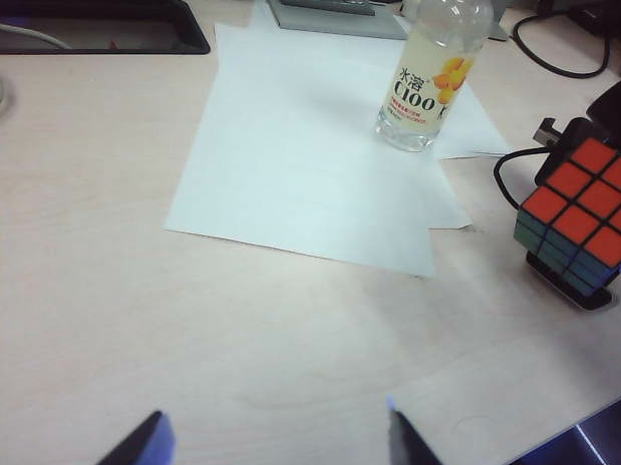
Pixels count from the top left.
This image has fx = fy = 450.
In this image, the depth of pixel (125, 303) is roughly 288 mm.
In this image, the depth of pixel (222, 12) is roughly 556 mm.
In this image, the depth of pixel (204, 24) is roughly 527 mm.
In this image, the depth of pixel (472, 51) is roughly 385 mm.
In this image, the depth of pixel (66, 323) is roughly 272 mm.
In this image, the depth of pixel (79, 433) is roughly 237 mm.
